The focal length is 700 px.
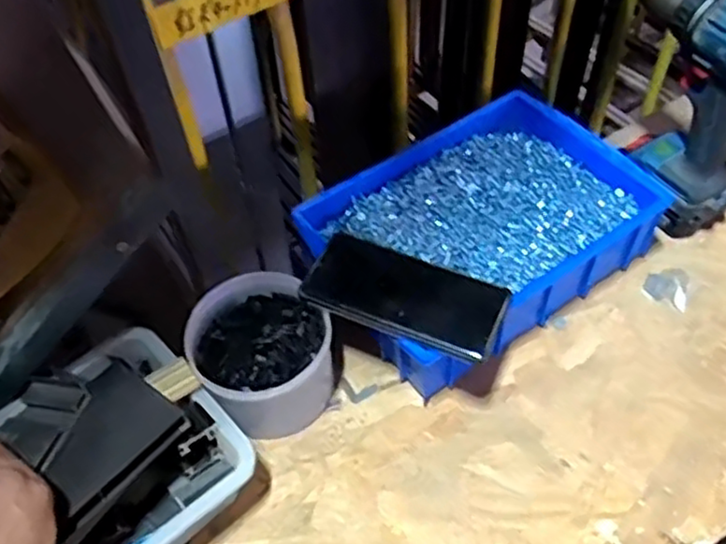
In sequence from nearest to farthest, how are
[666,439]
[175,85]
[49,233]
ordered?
[49,233] → [666,439] → [175,85]

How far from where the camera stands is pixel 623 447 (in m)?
0.582

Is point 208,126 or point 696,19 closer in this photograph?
point 696,19

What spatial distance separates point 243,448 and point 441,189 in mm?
313

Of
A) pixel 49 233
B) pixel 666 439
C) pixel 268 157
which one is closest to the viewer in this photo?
pixel 49 233

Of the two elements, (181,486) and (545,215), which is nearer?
(181,486)

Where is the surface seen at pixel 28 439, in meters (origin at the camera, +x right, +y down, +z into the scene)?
(-0.241, 0.121, 0.502)

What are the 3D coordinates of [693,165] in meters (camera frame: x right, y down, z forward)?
(0.321, -0.103, 0.682)

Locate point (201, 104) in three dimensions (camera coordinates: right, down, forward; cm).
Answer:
(-17.3, -18.0, 74.7)

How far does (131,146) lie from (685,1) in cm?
47.7

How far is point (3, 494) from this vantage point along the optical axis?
1.349ft

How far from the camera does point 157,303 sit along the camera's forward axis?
30.51 inches

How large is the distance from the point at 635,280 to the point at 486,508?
0.279 m

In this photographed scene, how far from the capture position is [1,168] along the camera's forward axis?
594mm

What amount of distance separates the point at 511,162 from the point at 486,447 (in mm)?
295

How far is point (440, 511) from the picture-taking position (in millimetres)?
555

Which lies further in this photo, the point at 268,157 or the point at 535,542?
the point at 268,157

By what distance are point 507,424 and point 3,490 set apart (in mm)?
385

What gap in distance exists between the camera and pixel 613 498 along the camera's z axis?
1.829 ft

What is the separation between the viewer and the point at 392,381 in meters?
0.631

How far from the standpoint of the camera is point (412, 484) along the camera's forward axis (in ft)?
1.865

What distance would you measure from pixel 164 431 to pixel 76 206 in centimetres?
17.8

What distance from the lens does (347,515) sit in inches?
21.88
